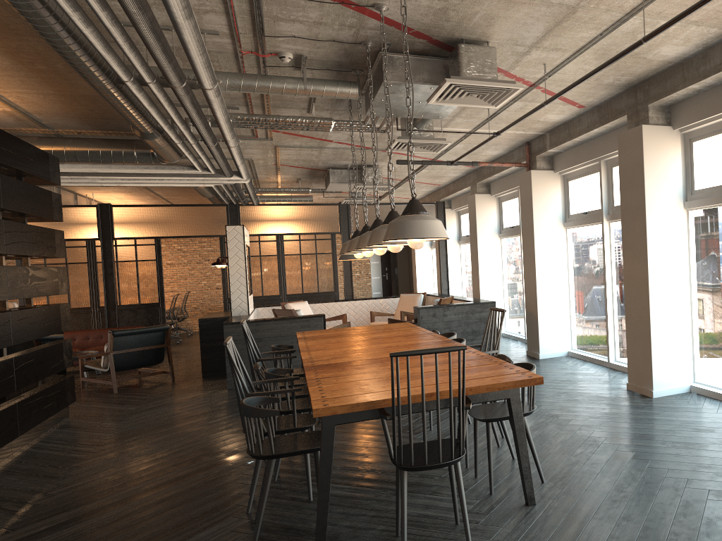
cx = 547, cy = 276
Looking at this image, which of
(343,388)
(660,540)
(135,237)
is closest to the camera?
(660,540)

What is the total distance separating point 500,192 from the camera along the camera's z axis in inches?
413

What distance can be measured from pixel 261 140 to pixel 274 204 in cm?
417

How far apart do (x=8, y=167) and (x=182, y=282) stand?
10623 mm

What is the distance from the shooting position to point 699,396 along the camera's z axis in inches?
226

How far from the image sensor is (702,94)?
17.8 feet

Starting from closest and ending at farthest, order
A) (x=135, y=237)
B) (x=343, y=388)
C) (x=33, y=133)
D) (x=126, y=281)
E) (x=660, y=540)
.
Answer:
(x=660, y=540), (x=343, y=388), (x=33, y=133), (x=135, y=237), (x=126, y=281)

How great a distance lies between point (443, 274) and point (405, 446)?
380 inches

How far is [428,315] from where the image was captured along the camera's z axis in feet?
27.1

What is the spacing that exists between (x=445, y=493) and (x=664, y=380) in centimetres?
285

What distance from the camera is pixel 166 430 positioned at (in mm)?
5434

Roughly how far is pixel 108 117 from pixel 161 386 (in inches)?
138

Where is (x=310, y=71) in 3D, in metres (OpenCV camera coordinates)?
(-2.00, -1.73, 4.96)

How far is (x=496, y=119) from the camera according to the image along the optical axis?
6963 mm

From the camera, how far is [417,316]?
26.9 ft

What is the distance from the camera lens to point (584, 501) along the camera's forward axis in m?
3.41

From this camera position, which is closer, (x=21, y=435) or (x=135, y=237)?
(x=21, y=435)

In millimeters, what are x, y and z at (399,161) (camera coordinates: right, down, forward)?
(-1923, -1492, 7621)

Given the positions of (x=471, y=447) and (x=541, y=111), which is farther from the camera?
(x=541, y=111)

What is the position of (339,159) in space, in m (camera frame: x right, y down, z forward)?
(-3.20, -1.80, 9.02)

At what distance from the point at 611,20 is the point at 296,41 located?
7.54 ft

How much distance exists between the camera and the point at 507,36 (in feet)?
14.4

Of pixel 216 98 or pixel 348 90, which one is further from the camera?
pixel 348 90
